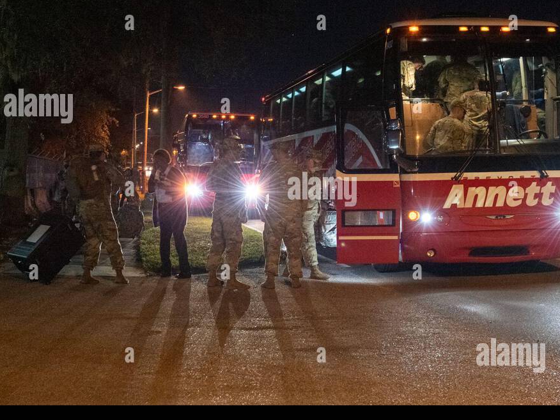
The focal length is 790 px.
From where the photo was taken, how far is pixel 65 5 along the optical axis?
1686 centimetres

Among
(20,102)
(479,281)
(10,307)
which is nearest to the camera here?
(10,307)

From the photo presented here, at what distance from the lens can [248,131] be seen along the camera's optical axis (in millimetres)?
31318

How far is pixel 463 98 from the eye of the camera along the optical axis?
1098 centimetres

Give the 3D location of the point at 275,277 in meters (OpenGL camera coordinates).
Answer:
(-0.07, -1.02, -11.96)

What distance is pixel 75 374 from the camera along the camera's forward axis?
636 centimetres

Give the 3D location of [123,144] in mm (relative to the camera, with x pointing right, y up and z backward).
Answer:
(-14400, 5991, -73820)

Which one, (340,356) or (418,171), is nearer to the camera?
(340,356)

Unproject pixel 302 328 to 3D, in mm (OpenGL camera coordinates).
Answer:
(237, -1237, -8228)

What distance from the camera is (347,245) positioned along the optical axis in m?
10.9

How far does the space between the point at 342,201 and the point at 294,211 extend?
0.71 metres

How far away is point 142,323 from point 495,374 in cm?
393

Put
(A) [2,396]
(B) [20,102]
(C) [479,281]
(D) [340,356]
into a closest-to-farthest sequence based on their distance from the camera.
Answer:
(A) [2,396], (D) [340,356], (C) [479,281], (B) [20,102]

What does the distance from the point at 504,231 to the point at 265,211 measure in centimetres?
335

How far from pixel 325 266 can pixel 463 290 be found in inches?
144

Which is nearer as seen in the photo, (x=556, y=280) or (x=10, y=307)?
(x=10, y=307)

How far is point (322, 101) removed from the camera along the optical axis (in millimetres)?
14846

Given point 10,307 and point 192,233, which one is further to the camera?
point 192,233

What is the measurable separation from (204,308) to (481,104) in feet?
15.6

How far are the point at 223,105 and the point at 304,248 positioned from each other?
29.7 m

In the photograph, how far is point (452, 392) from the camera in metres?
5.70

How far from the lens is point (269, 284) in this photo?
10966 mm

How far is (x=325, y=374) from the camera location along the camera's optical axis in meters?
6.26
